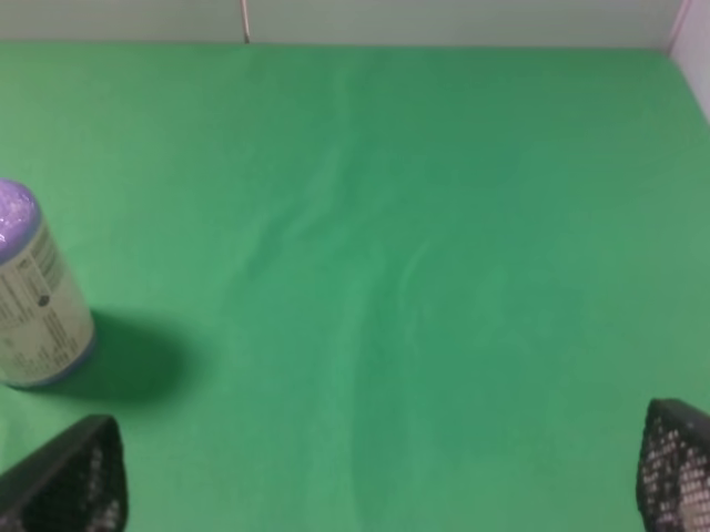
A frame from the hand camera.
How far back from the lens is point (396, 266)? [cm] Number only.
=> 46.8
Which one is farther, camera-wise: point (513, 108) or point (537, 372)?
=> point (513, 108)
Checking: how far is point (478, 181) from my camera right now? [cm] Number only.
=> 53.2
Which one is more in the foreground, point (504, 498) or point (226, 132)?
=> point (504, 498)
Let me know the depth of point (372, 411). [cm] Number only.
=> 39.3
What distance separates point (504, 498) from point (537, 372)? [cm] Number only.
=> 8.6
